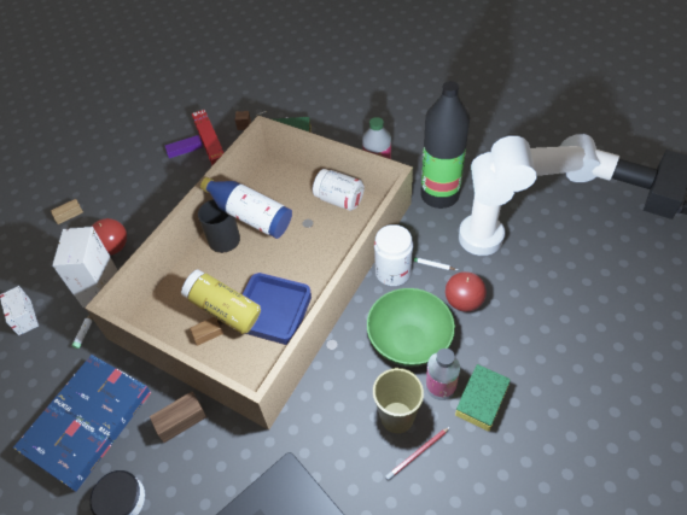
Prompt: Could you check which is nearer to the camera, pixel (277, 305) or the pencil seen at (415, 454)?
Response: the pencil seen at (415, 454)

Prompt: What depth would a depth sensor at the camera report for pixel (289, 386)?
Response: about 1.1 m

Prompt: Distance of pixel (185, 136) from the lens?
Response: about 1.6 m

Prompt: What depth does the camera see the box seen at (18, 310) at?
Response: about 1.3 m

Prompt: Depth estimate for the sponge seen at (482, 397), please.
Response: about 1.1 m

